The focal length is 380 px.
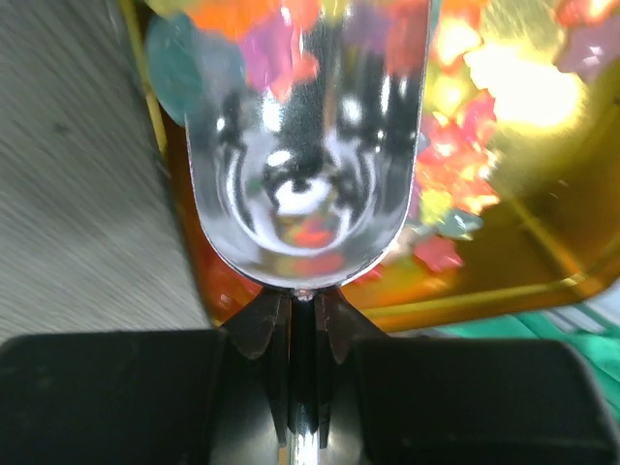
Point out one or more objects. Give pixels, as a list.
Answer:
- metal scoop (305,174)

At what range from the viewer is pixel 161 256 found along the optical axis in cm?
15.5

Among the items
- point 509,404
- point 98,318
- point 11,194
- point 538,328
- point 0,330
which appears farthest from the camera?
point 538,328

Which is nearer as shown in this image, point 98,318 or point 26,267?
point 26,267

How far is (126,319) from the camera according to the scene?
0.162 m

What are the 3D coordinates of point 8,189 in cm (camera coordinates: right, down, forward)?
(-8.6, -1.2, 10.6)

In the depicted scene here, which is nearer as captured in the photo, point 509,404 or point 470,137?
point 509,404

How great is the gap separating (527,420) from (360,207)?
0.101 metres

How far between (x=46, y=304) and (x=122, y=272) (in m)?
0.026

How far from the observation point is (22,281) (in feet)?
0.403

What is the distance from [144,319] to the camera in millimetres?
169

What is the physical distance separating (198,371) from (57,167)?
0.349ft

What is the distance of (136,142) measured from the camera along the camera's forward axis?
122 millimetres

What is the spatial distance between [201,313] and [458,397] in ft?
0.582

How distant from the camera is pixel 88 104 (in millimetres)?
107

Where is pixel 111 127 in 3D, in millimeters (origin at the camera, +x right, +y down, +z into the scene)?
(-61, -32, 115)

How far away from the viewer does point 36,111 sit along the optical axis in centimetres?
10.0

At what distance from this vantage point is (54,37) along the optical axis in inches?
3.71
